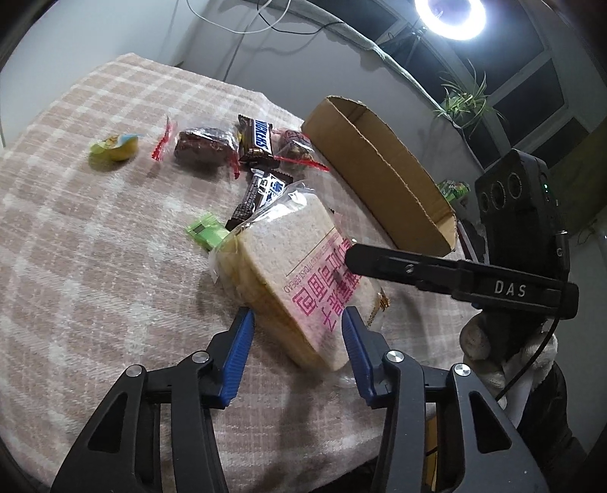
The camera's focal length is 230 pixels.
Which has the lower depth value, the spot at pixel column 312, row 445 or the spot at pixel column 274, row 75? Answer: The spot at pixel column 312, row 445.
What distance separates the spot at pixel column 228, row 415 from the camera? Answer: 10.5 centimetres.
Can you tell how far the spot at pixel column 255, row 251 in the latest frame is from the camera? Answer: 11.5 centimetres.
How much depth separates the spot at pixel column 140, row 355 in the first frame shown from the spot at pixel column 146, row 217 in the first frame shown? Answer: 3.5 centimetres.
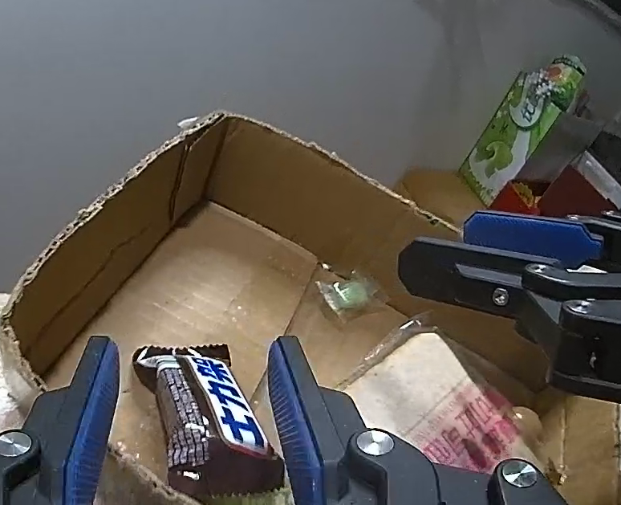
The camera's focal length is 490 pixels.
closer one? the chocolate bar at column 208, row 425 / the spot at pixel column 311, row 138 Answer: The chocolate bar at column 208, row 425.
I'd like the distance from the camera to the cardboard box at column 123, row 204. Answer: 18.5 centimetres.
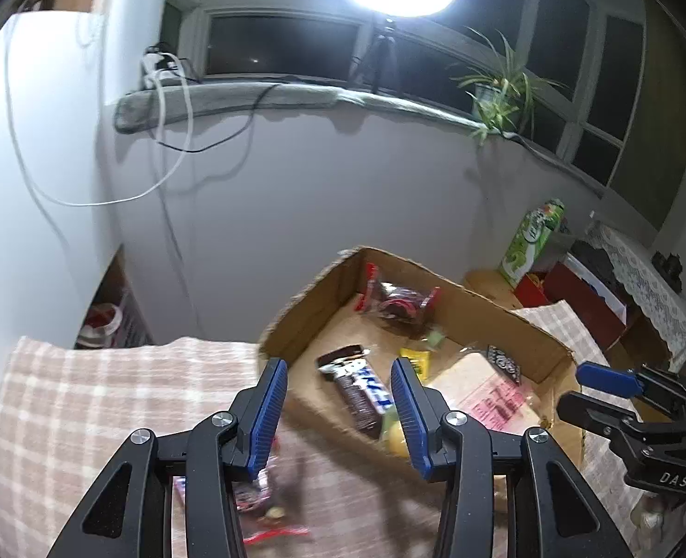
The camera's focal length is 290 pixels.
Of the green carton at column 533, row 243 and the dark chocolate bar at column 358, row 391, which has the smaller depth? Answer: The dark chocolate bar.
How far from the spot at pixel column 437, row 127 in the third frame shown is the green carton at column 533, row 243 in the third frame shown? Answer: 48.8 centimetres.
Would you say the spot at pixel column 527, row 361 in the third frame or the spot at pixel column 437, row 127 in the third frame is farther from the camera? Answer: The spot at pixel column 437, row 127 in the third frame.
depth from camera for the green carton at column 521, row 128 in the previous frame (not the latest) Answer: 82.7 centimetres.
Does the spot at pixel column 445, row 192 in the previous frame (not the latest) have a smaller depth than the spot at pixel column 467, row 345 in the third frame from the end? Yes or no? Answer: No.
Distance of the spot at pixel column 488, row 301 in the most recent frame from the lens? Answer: 25.0 centimetres.
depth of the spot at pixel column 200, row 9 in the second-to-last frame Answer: 50.6 centimetres.
